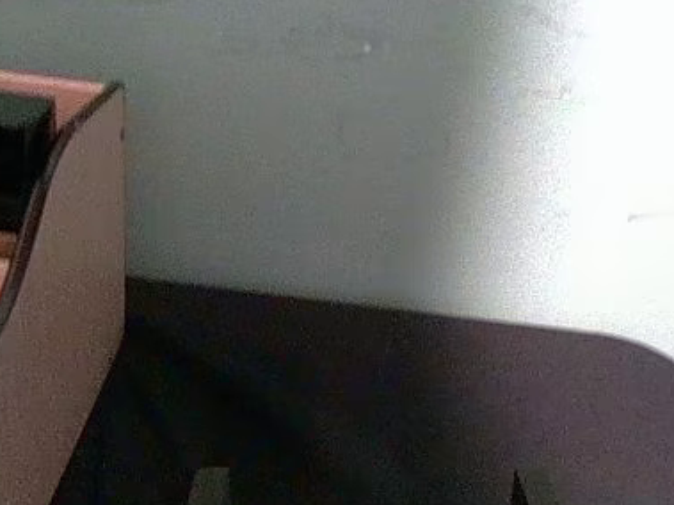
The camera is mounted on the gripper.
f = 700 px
[request] Quick one: the surface at (x=80, y=349) or the surface at (x=669, y=408), which is farther out from the camera?
[reply] The surface at (x=669, y=408).
[request] Quick one: the surface at (x=619, y=461) or the surface at (x=667, y=198), which is farther out from the camera?
[reply] The surface at (x=667, y=198).
[request] Quick one: the surface at (x=408, y=288) or the surface at (x=632, y=500), which is farther out from the camera?
[reply] The surface at (x=408, y=288).
[request] Looking at this photo, what's the depth of the surface at (x=308, y=230)?
[reply] 44.1 cm.
